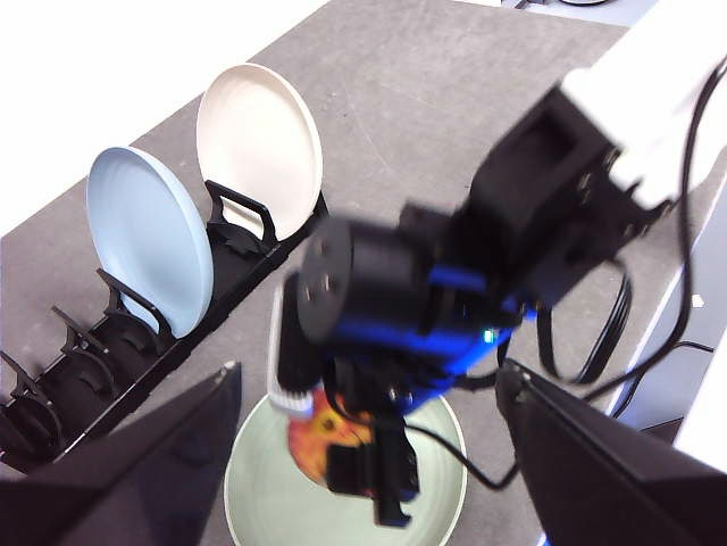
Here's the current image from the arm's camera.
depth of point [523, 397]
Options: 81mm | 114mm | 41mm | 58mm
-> 114mm
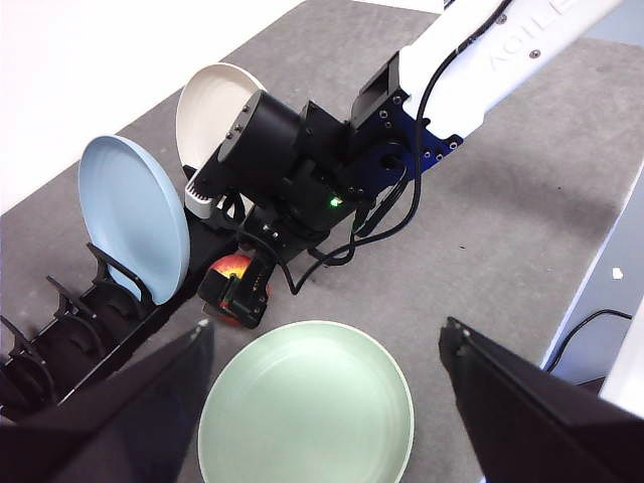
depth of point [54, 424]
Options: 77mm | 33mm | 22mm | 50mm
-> 77mm
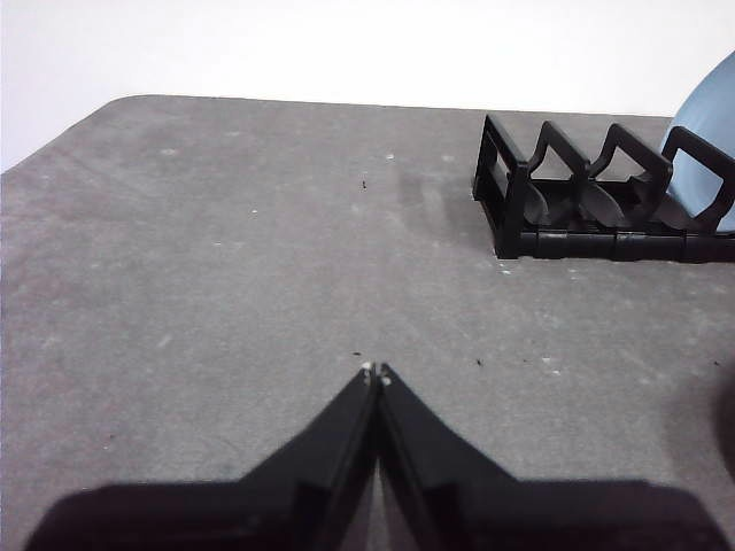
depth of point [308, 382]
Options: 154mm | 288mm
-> 288mm
